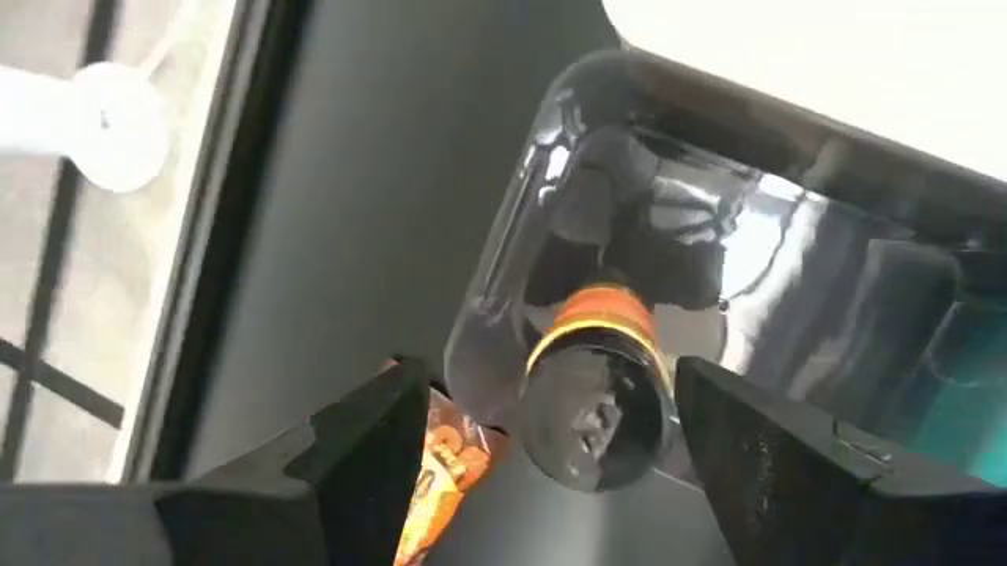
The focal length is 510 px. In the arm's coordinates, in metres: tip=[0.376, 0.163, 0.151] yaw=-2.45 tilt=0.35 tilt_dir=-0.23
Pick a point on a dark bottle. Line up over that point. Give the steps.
Dark bottle: at (590, 392)
Going straight down, the gripper lands at: (569, 348)
Gap right in the image ≈ 0.006 m
Gap up in the image ≈ -0.012 m
Image right, in the arm's axes = (cos(yaw), sin(yaw)) = (cos(-2.45), sin(-2.45)) = (-0.770, -0.638)
Image up, in the arm's axes = (-sin(yaw), cos(yaw)) = (0.638, -0.770)
Move = gap right · image right + gap up · image up = 0.006 · (-0.770, -0.638) + (-0.012) · (0.638, -0.770) = (-0.012, 0.005) m
Target = tip + move = (0.376, 0.163) + (-0.012, 0.005) = (0.364, 0.168) m
Distance to move = √((-0.012)² + 0.005²) = 0.013 m
Lined up before the move (within 0.02 m)? 0.013 < 0.02, so yes
